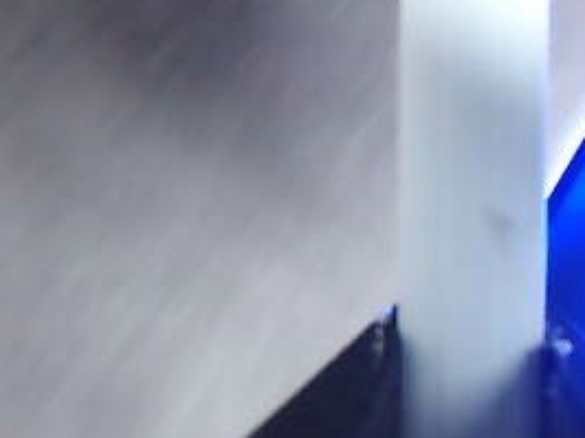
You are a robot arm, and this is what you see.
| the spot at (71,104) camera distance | 8.9 in. |
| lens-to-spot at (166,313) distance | 9.2 in. |
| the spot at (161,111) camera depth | 8.8 in. |
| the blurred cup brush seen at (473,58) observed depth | 4.3 in. |
